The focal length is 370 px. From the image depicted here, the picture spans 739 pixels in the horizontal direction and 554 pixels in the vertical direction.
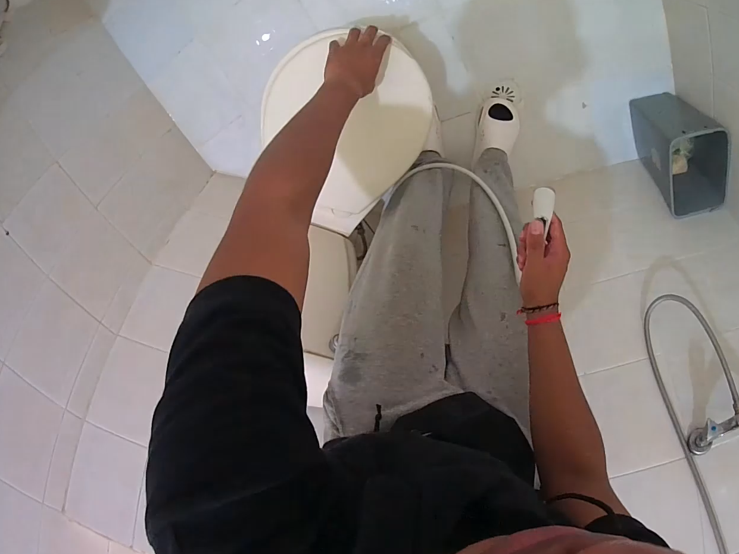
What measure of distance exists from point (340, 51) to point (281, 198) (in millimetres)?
350

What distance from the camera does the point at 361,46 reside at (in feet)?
1.706

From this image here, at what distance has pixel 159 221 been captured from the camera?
1.032m

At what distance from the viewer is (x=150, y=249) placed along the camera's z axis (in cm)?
97.4

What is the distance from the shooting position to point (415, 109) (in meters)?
0.673

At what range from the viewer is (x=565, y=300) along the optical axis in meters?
0.836

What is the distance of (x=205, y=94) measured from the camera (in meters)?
1.120

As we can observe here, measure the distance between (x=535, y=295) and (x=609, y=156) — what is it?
34.60 inches

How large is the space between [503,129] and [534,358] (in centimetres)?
80.1

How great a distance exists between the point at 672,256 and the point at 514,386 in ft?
2.194

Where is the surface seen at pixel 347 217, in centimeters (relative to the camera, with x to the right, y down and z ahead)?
(-5.7, -15.0, 91.3)

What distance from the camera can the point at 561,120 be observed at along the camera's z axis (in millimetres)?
978

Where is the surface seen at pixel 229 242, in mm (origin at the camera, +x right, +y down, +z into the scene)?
(-128, -32, 318)

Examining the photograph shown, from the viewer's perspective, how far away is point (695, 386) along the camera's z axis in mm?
523

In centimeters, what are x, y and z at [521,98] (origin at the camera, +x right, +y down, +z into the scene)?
(44.8, -56.4, 96.5)

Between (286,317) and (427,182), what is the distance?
76.8cm

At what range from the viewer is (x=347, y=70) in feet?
1.631

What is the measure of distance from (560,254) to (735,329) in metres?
0.597
